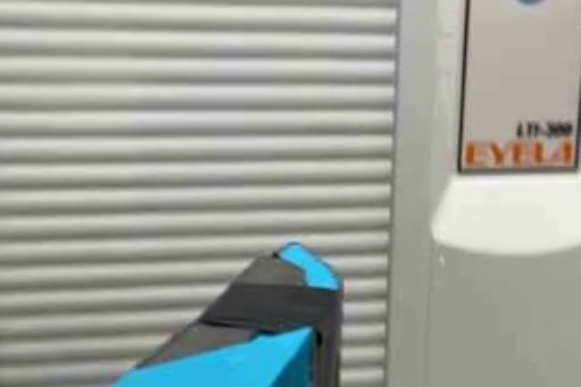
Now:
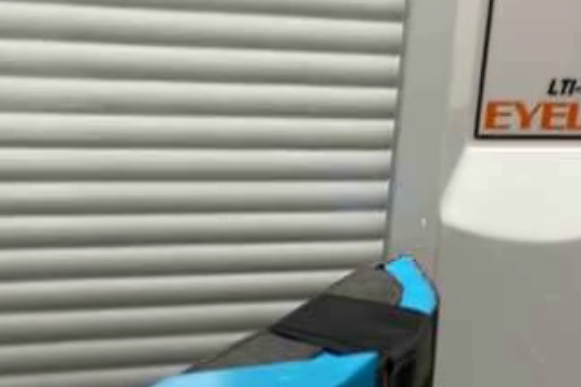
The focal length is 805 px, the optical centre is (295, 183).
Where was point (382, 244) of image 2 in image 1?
[387, 258]
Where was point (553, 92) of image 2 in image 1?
[520, 134]
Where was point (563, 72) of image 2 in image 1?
[528, 118]
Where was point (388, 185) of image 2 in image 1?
[389, 210]
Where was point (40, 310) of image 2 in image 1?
[127, 308]
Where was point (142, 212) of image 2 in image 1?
[200, 233]
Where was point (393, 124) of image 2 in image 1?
[391, 163]
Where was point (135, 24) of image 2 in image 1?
[193, 95]
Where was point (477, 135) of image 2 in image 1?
[460, 169]
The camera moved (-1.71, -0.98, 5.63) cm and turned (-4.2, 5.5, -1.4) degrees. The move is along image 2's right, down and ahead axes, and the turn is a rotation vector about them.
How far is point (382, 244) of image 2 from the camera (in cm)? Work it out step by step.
Same point in image 1: (387, 258)
Lens distortion: small
Without the rotation = (387, 258) rotated by (4.2, -5.5, 1.4) degrees = (308, 200)
Disparity in x = 308 - 382 = -74 px
Pixels from centre = 308 - 295 = 13 px
Depth = (focal length * move right - pixels from centre * move ahead) / disparity = (805 * (-1.71) - 13 * 5.63) / (-74) = (-1376.55 - 73.19) / (-74) = -1449.74 / (-74) = 19.6 cm
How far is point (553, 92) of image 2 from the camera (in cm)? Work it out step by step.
Same point in image 1: (520, 134)
Lens distortion: small
Without the rotation = (520, 134) rotated by (4.2, -5.5, 1.4) degrees = (442, 81)
Disparity in x = 442 - 553 = -111 px
Pixels from centre = 442 - 295 = 147 px
Depth = (focal length * move right - pixels from centre * move ahead) / disparity = (805 * (-1.71) - 147 * 5.63) / (-111) = (-1376.55 - 827.61) / (-111) = -2204.16 / (-111) = 19.9 cm
